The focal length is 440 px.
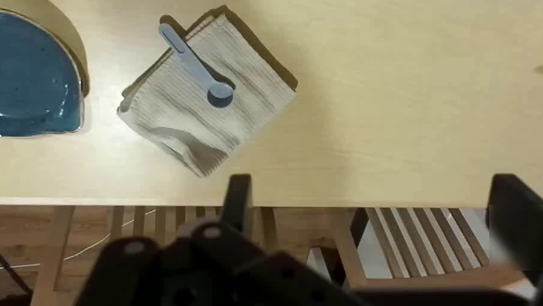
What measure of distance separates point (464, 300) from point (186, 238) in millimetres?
69

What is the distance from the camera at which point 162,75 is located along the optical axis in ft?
2.08

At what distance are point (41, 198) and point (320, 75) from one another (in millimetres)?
498

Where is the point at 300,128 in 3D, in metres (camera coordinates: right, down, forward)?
(0.050, -0.042, 0.748)

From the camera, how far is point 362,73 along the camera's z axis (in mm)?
704

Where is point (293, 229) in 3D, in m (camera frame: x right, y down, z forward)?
(0.110, 0.368, 2.125)

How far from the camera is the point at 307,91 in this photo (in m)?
0.71

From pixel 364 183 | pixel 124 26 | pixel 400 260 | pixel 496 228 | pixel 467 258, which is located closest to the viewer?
pixel 496 228

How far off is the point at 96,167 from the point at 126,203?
88 millimetres

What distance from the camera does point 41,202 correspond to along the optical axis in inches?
29.36

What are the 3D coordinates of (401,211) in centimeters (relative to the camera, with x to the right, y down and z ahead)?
(32.0, 14.4, 106.6)

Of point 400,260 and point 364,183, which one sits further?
point 400,260

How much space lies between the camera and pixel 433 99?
760mm

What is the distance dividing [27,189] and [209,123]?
316mm

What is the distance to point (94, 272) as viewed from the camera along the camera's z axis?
0.333ft

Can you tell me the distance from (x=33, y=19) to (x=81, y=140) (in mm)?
190

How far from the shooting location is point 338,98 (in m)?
0.72

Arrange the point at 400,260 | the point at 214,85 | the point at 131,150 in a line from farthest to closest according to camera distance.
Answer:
the point at 400,260
the point at 131,150
the point at 214,85

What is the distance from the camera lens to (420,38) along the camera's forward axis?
683 millimetres

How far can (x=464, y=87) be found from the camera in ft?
2.48

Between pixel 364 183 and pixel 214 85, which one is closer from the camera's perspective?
pixel 214 85

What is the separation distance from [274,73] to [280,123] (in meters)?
0.10

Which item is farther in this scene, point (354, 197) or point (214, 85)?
point (354, 197)
